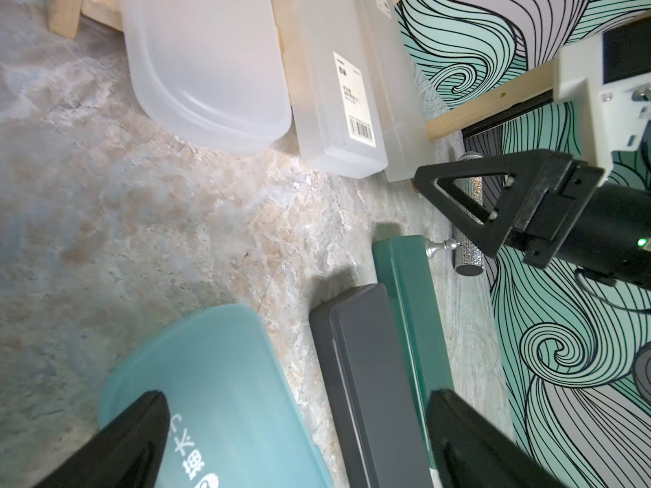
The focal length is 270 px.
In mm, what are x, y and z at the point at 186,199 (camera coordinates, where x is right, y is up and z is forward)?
(-73, 21, 136)

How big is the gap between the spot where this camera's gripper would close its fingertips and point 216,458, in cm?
4.8

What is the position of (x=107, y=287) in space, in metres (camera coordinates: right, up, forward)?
(-0.090, -0.017, 0.103)

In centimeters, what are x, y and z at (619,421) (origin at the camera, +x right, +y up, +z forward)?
(53.4, -30.4, 55.5)

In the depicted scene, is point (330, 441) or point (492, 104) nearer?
point (330, 441)

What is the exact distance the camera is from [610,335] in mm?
566

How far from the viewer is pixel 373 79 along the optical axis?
0.752 ft

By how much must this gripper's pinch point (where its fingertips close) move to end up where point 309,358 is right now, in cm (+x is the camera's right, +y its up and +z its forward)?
(-0.2, -2.0, 8.9)

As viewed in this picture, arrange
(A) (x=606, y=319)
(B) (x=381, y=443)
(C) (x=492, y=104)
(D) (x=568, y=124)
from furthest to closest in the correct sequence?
1. (D) (x=568, y=124)
2. (A) (x=606, y=319)
3. (C) (x=492, y=104)
4. (B) (x=381, y=443)

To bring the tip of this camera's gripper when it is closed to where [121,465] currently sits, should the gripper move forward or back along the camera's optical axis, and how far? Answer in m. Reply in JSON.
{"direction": "back", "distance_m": 0.029}

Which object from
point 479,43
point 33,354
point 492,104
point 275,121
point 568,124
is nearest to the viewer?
point 33,354

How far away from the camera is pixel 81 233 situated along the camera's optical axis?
0.100 metres

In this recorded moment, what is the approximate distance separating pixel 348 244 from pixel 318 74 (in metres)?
0.126

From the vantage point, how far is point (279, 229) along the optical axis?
18.3 cm

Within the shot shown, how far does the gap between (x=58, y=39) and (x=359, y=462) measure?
0.858ft

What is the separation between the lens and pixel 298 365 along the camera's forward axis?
0.174 metres

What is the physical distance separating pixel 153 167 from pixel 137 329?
71 millimetres

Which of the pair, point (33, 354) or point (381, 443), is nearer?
point (33, 354)

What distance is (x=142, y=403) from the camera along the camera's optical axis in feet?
0.260

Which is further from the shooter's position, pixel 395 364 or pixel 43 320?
pixel 395 364

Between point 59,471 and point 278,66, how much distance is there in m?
0.167

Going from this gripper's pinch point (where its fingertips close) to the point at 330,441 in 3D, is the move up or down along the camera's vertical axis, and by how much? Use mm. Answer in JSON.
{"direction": "down", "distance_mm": 73}

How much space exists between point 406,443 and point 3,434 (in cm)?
22.3

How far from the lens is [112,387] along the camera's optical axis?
0.090 m

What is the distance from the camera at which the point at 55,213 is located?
0.312 feet

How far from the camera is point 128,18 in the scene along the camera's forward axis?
0.303ft

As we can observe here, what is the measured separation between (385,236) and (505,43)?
1.588ft
